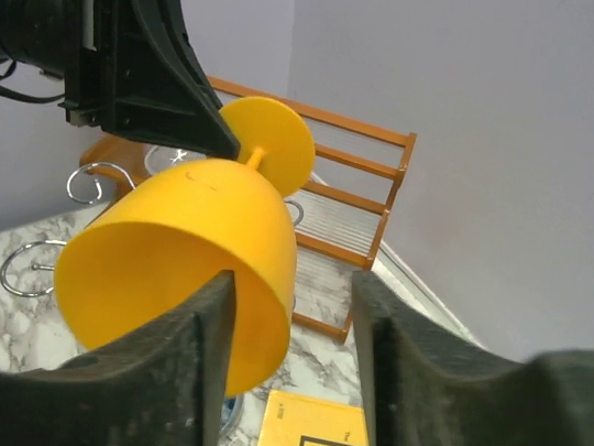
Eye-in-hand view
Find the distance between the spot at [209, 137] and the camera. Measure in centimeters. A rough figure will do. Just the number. 28
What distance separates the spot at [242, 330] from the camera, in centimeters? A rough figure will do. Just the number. 16
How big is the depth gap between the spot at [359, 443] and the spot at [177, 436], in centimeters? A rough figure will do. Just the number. 50
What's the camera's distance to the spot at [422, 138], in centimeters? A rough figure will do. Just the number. 72
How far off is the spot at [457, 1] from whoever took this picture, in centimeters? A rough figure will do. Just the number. 59
